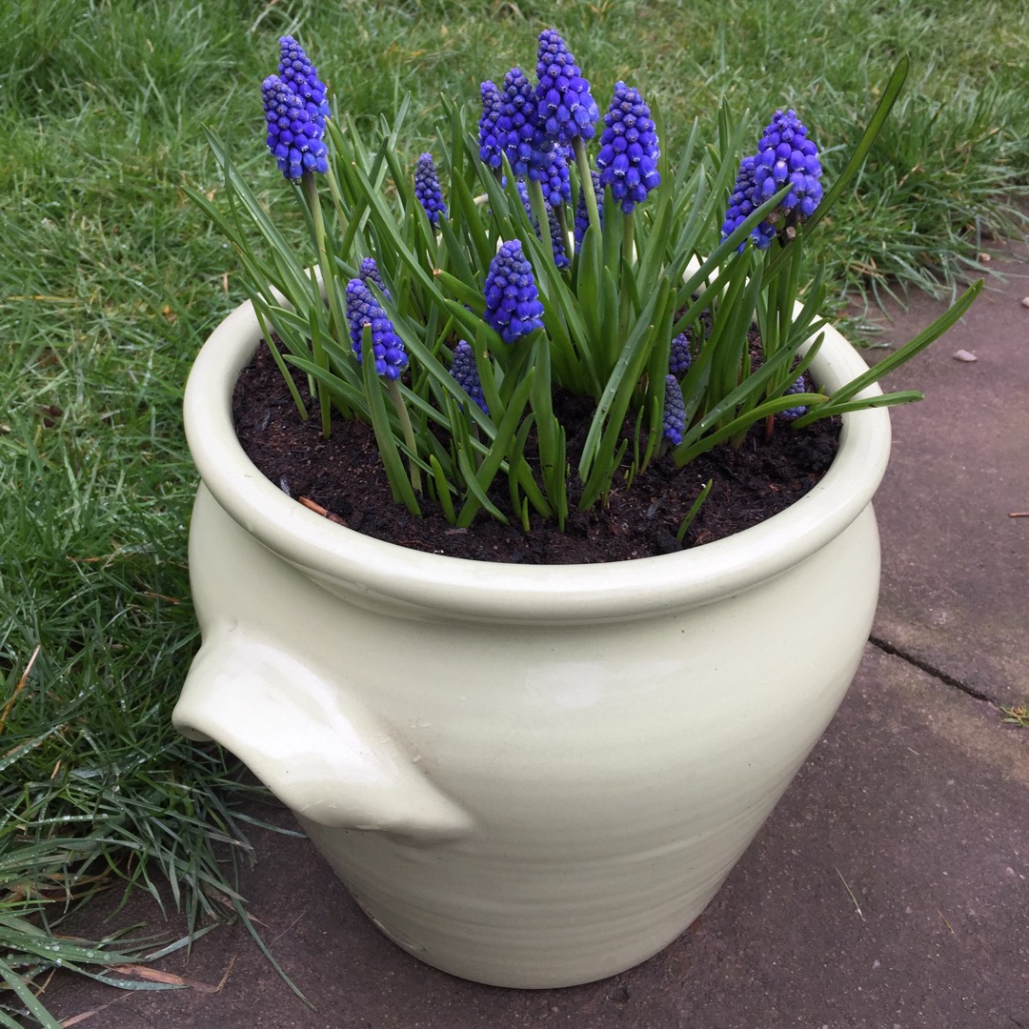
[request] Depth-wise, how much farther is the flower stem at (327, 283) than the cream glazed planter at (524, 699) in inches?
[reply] About 3.8 inches
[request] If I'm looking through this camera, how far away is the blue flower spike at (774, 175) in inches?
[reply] About 23.1 inches
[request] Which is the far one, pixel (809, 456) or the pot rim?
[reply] Pixel (809, 456)
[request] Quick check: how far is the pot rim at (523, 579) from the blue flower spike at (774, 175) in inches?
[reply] About 6.7 inches
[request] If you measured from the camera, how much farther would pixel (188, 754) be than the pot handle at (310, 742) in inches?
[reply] About 9.1 inches
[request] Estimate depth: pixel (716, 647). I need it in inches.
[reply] About 23.0 inches
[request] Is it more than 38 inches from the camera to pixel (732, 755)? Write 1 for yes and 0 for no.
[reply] 0
